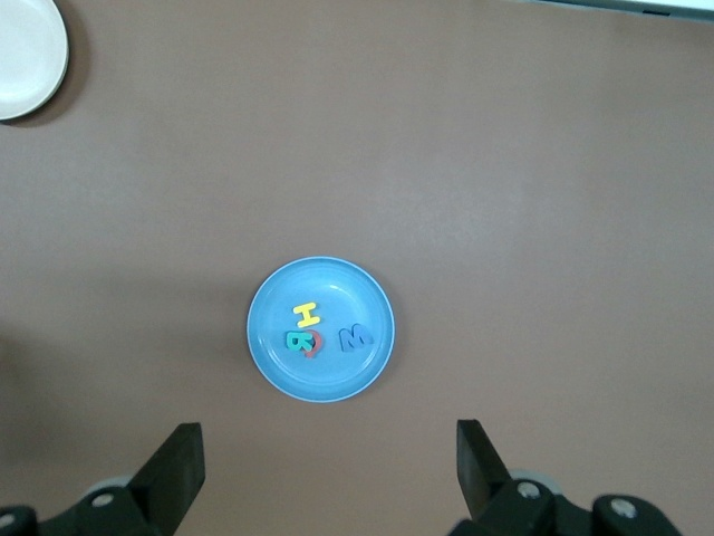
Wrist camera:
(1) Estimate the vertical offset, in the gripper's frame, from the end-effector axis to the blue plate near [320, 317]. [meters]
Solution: The gripper should go 0.055 m down.
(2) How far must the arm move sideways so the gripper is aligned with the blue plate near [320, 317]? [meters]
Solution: About 0.038 m left, I think.
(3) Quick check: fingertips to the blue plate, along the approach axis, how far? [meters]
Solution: It's 0.426 m.
